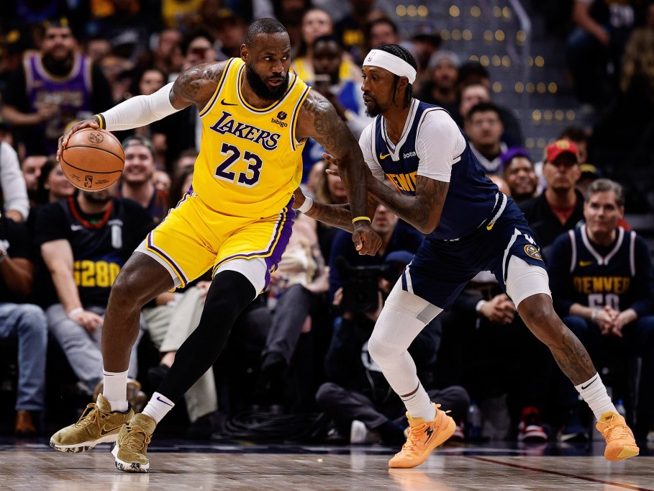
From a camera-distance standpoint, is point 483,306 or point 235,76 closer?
point 235,76

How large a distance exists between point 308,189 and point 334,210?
251 inches

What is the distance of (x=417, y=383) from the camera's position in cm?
1135

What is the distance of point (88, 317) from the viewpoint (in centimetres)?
1421

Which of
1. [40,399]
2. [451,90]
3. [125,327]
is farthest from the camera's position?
[451,90]

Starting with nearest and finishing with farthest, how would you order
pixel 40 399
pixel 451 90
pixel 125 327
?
pixel 125 327, pixel 40 399, pixel 451 90

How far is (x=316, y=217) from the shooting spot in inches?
440

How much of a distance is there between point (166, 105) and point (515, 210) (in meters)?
2.00

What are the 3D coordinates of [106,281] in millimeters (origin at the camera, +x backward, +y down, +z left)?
(-14867, 266, 1609)

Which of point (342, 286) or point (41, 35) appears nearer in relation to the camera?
point (342, 286)

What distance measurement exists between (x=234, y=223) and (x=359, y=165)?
711 mm

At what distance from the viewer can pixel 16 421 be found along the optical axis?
13951 mm

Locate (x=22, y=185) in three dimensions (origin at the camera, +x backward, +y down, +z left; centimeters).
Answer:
(-1593, -47, 238)

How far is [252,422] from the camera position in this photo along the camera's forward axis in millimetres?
14193

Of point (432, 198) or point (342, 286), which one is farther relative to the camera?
point (342, 286)

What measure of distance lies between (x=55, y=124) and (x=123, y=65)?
129 inches

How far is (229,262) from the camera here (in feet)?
33.2

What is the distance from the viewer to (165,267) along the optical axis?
10.2 metres

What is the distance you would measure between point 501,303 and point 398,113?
13.8ft

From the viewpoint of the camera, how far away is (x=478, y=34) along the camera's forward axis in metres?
24.9

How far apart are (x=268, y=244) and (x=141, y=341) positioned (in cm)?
477

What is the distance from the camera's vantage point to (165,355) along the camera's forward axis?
14.5 metres

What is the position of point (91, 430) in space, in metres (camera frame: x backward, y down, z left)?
(-10.36, 0.94, 1.20)
